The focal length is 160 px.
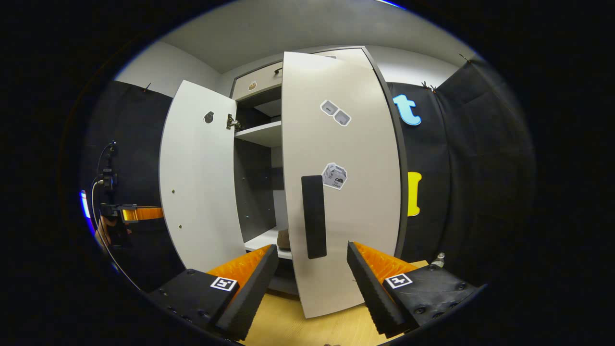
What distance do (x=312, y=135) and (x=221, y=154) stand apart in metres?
0.30

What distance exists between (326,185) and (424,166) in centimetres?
85.5

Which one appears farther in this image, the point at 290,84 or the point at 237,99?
the point at 237,99

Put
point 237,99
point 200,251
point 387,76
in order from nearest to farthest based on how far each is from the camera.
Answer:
1. point 200,251
2. point 237,99
3. point 387,76

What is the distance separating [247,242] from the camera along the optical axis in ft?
1.57

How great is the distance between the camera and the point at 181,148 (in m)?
0.27

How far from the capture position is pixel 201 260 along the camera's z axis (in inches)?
10.48

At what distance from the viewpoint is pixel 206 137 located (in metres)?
0.35

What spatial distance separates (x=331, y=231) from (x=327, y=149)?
0.632 ft

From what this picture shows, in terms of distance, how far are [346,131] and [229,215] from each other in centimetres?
42.5

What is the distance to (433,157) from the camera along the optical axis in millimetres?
746

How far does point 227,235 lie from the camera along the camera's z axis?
39.2 centimetres

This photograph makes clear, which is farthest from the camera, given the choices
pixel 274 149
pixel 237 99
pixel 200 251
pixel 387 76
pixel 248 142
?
pixel 387 76

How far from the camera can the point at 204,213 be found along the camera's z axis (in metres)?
0.33

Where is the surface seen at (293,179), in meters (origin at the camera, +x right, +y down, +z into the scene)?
(-0.030, 0.006, 0.293)

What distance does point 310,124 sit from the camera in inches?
11.75

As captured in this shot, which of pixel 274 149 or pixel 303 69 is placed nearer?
pixel 303 69

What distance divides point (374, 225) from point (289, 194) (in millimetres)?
201

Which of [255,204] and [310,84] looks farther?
[255,204]

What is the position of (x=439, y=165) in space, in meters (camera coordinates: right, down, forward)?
(0.859, -0.086, 0.730)

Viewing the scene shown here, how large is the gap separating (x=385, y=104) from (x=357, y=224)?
331 millimetres

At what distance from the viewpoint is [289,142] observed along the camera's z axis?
0.29m

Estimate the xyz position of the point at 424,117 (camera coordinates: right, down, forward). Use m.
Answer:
(0.795, -0.471, 0.753)
